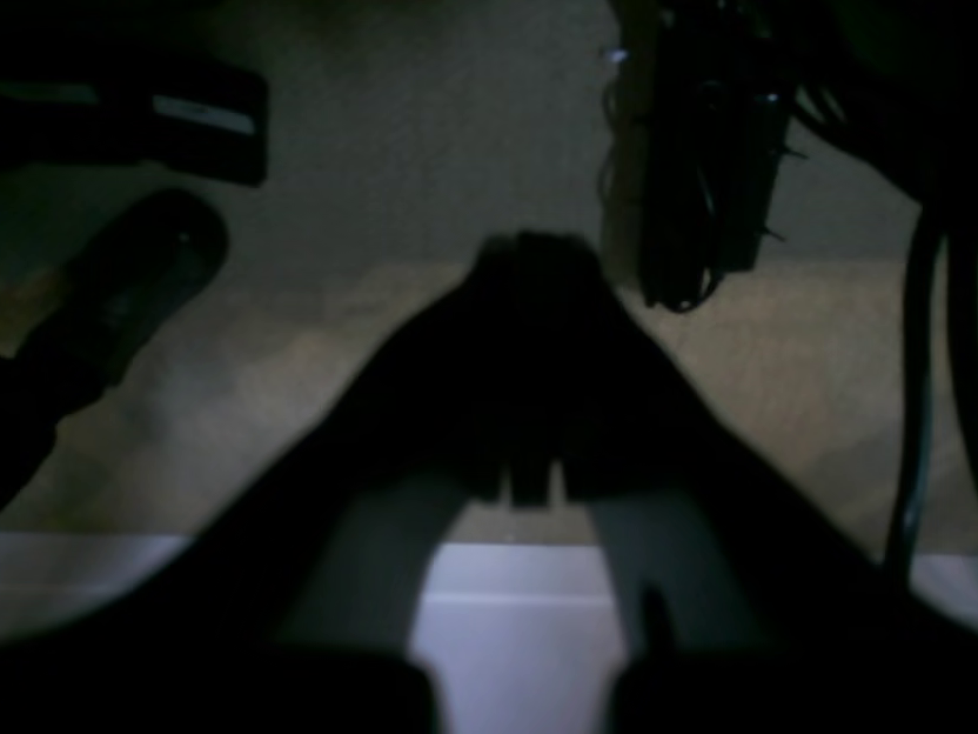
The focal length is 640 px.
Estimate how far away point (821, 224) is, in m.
0.71
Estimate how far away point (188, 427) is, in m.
0.93
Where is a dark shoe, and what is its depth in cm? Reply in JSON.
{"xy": [146, 265], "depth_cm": 68.6}
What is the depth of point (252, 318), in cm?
80.3
